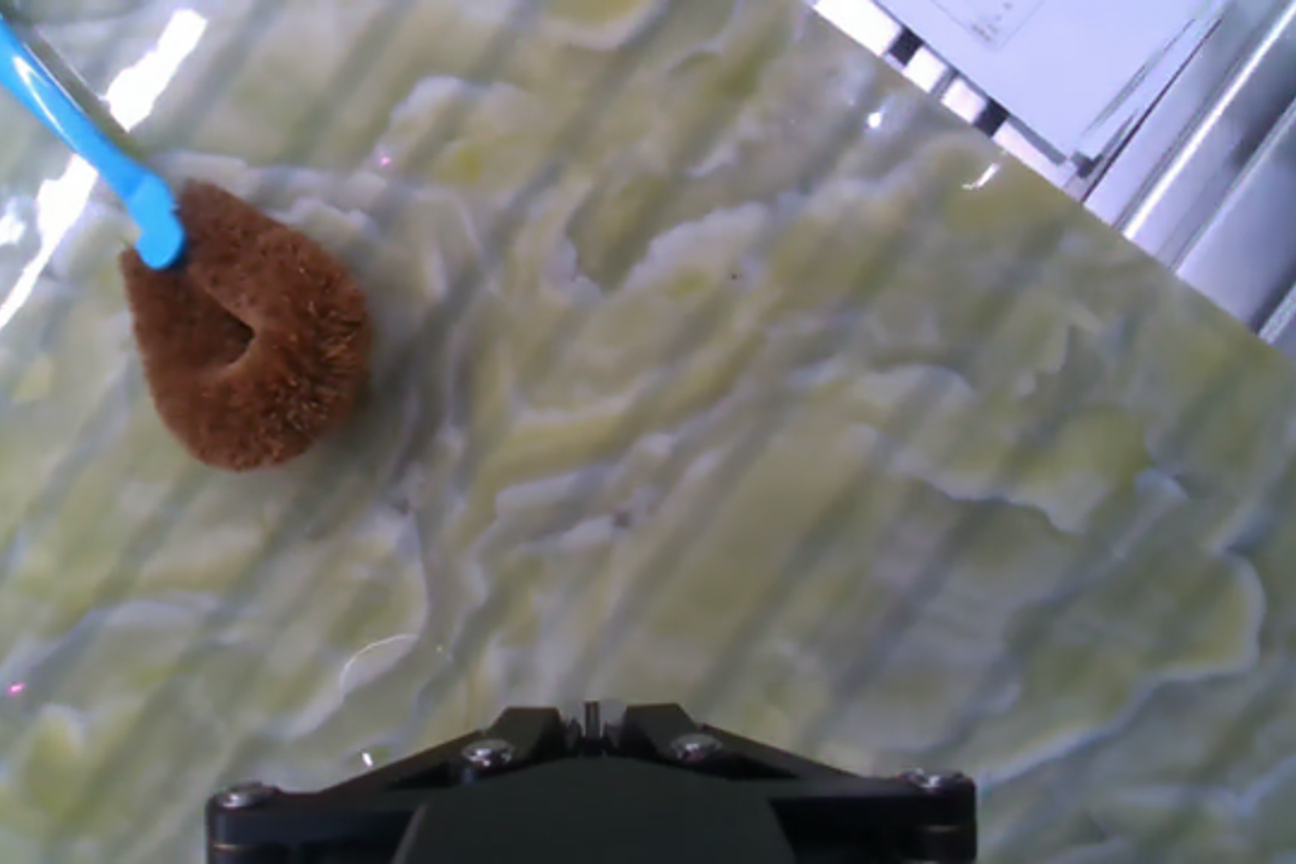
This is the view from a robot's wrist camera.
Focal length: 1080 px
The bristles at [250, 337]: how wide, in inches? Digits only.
3.1

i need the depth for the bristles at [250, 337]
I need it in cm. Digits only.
36.4

